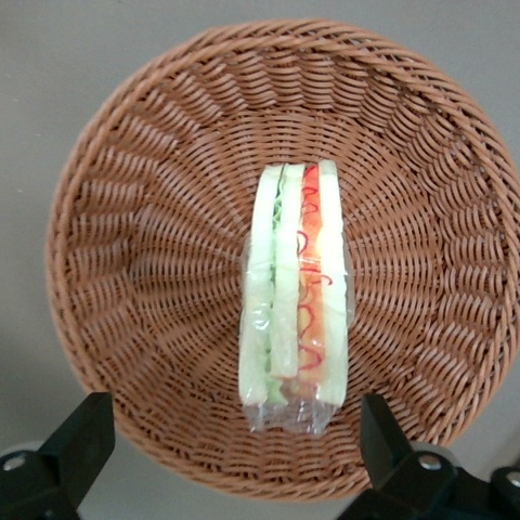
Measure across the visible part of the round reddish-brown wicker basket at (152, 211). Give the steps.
Actual size ≈ 29.1 cm
Opposite edges: (76, 374), (500, 141)
Apparent size = √((500 − 76)² + (374 − 141)²) = 484 px
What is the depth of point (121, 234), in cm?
29.2
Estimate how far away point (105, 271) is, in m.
0.286
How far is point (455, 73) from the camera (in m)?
0.282
